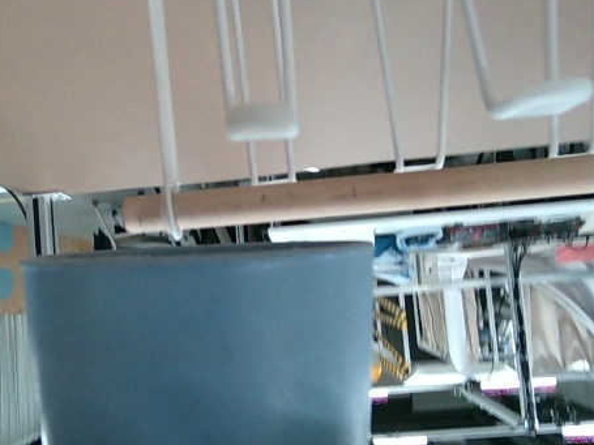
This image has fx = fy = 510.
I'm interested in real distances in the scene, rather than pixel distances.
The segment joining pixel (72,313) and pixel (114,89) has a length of forty-four centimetres.
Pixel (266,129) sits fifteen centimetres from the camera.
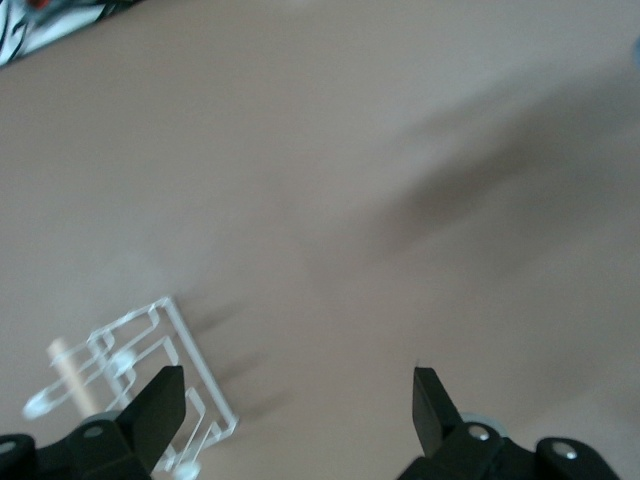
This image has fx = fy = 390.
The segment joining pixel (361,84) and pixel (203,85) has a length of twenty-four centimetres.
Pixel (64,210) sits fifty-eight centimetres from the camera.
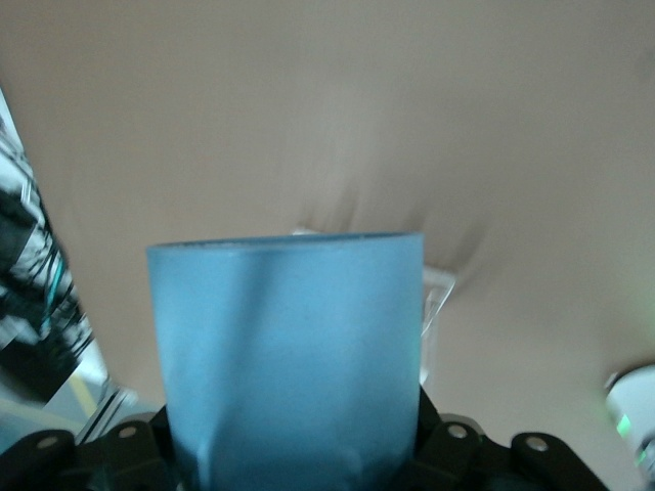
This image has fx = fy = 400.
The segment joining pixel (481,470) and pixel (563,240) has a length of forty-four centimetres.
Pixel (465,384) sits sixty-nine centimetres from the camera.
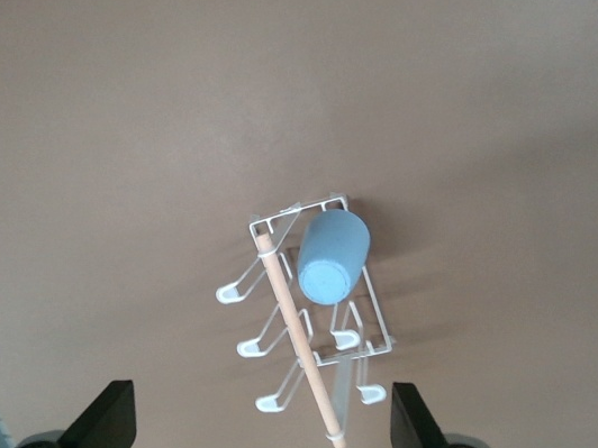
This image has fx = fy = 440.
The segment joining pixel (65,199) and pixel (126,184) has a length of eleven centimetres.
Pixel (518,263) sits fifty-five centimetres from the camera.
